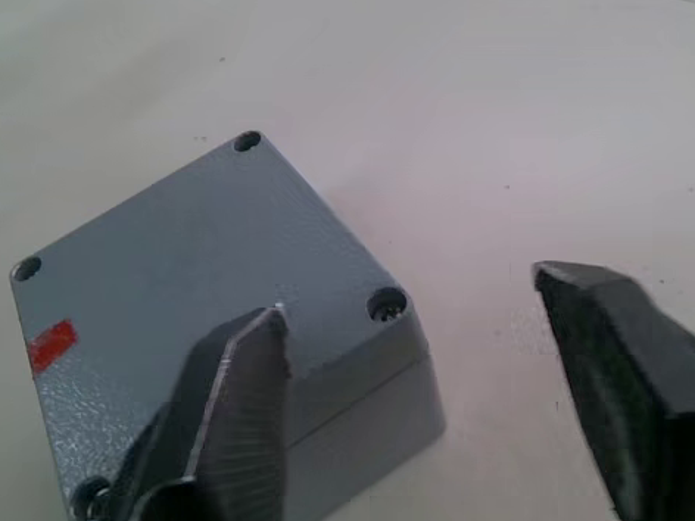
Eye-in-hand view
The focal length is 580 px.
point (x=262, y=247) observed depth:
121 millimetres
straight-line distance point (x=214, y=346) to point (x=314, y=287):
23 millimetres
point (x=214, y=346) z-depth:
99 millimetres
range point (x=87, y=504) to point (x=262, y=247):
56 millimetres
